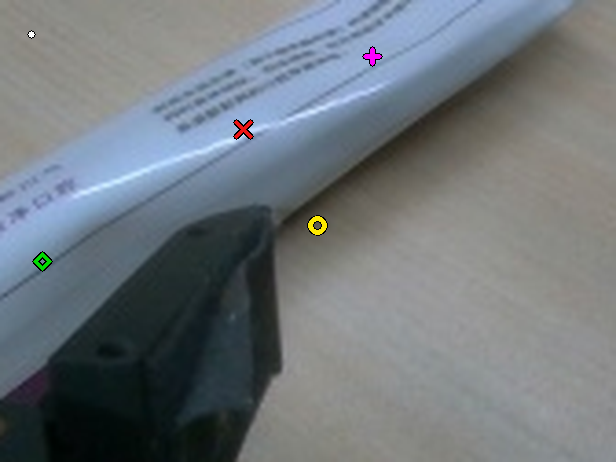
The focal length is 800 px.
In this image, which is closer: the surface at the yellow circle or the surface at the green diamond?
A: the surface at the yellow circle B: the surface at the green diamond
B: the surface at the green diamond
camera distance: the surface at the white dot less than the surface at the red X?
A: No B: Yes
A: No
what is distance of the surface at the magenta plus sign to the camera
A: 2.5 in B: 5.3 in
B: 5.3 in
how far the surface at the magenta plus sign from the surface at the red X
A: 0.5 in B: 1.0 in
B: 1.0 in
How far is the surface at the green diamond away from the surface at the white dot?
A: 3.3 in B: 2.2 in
A: 3.3 in
